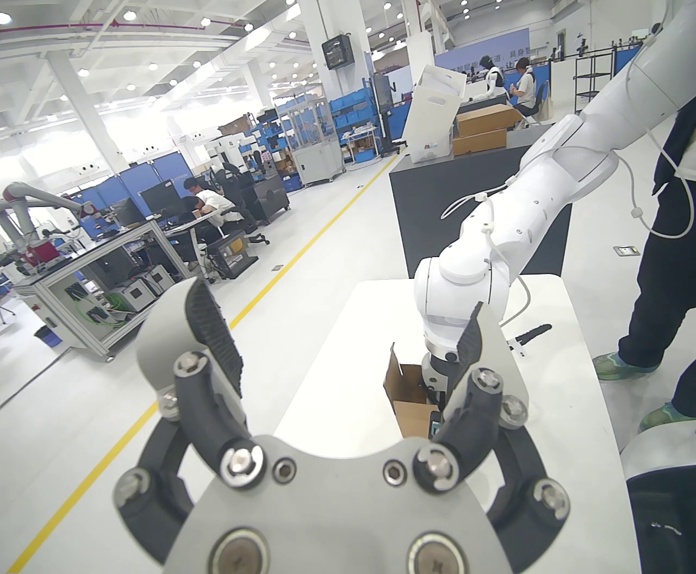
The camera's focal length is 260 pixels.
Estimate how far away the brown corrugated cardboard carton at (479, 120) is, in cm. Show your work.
Actual size ≈ 22.8 cm
Edge pixels: (458, 126), (518, 112)
Size in the image = √((518 - 458)² + (126 - 112)²) = 62 px
Distance = focal length × actual size / size in the image = 260 × 22.8 / 62 = 95.6 cm
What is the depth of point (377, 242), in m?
2.70
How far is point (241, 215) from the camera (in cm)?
349.1
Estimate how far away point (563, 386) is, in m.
0.45
